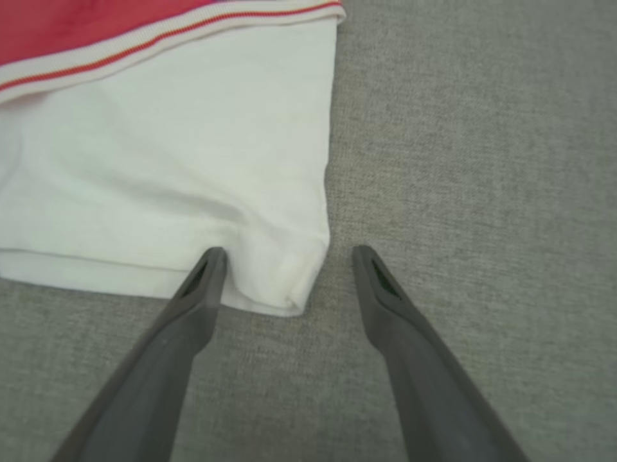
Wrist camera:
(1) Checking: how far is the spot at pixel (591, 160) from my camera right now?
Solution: Its depth is about 0.128 meters.
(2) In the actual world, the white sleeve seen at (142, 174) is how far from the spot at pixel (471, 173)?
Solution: Just about 0.115 meters.
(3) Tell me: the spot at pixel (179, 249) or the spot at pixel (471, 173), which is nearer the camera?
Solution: It's the spot at pixel (179, 249).
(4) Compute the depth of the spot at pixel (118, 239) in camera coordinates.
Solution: The camera is 0.097 meters from the spot at pixel (118, 239).
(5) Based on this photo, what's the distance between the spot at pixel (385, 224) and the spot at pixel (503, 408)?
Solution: ~0.065 meters
